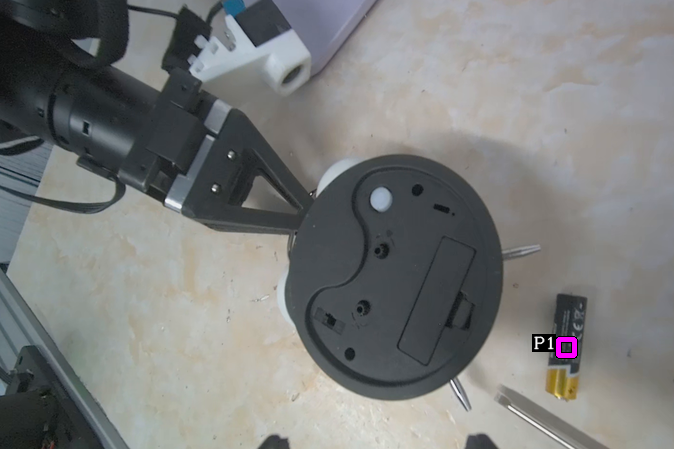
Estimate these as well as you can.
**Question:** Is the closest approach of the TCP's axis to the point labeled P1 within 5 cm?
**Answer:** No.

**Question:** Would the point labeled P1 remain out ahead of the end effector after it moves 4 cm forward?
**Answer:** Yes.

